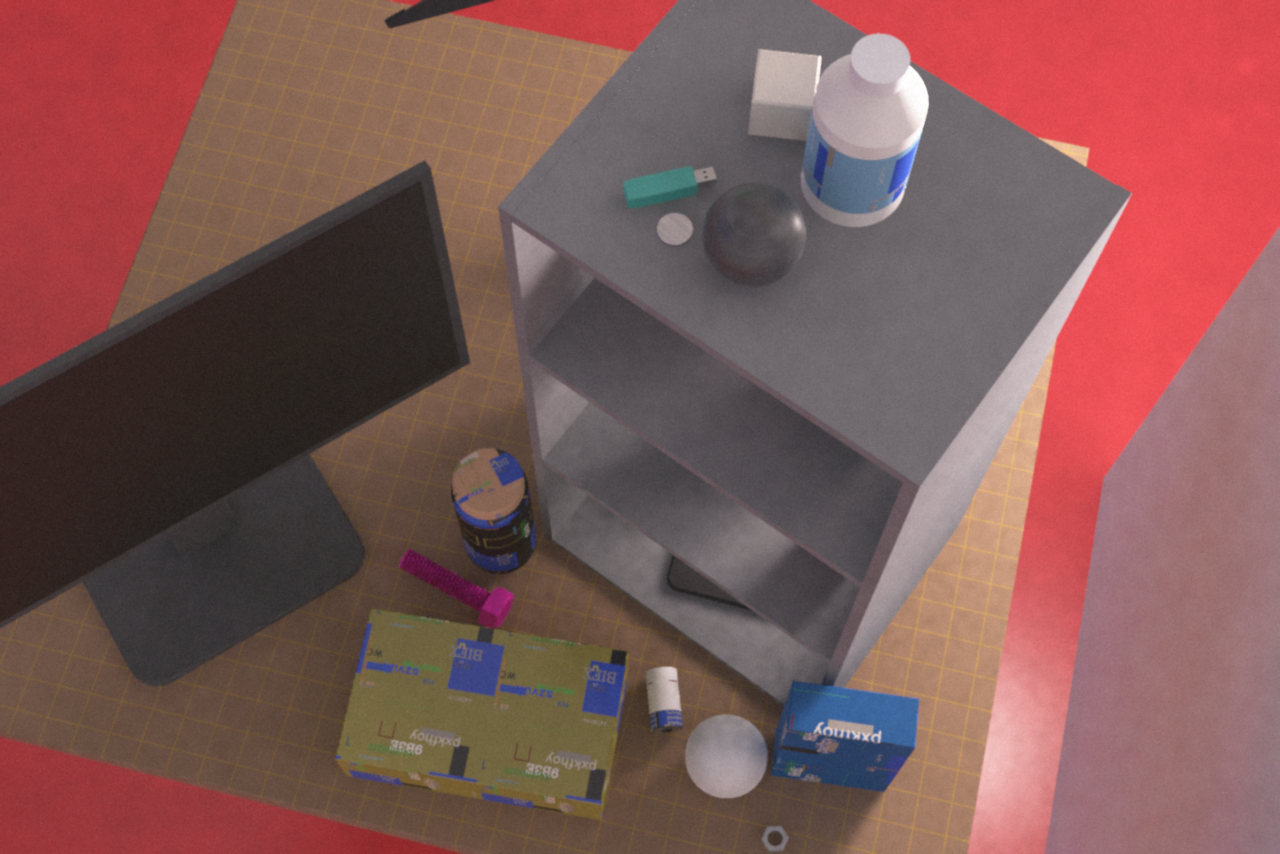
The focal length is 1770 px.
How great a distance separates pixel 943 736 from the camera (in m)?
1.48

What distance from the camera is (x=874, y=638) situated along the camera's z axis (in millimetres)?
1445

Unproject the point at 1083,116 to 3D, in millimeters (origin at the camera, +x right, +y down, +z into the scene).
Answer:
(657, -460, 2628)

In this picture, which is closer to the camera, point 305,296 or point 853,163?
point 853,163

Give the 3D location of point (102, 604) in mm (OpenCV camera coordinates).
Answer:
(-456, 151, 1507)

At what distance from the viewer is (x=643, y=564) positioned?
59.99 inches

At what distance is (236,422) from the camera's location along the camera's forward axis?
1.35 metres

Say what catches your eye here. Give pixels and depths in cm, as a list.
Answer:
- box [484,713]: 141.4 cm
- cube [783,94]: 99.1 cm

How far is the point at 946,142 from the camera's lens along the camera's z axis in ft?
3.35

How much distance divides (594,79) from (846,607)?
653mm

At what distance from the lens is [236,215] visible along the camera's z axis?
1.66 meters

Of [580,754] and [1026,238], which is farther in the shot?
[580,754]

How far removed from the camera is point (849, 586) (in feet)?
4.32

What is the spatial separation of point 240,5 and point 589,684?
787 millimetres

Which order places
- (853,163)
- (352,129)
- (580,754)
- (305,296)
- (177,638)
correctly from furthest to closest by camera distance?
(352,129) > (177,638) > (580,754) > (305,296) > (853,163)

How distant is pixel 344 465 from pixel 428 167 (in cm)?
43.4

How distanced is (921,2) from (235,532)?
158.7 centimetres

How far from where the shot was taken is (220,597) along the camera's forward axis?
151.0cm
